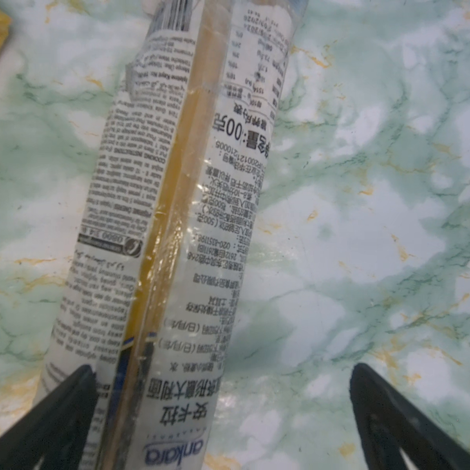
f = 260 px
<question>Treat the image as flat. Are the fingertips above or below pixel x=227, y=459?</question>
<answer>above</answer>
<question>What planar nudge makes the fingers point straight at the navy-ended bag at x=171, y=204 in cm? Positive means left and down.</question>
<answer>(1.8, -4.6)</answer>
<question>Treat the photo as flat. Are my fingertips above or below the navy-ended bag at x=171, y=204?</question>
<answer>below</answer>
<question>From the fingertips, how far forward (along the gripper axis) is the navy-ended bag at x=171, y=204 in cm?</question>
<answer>4.1</answer>
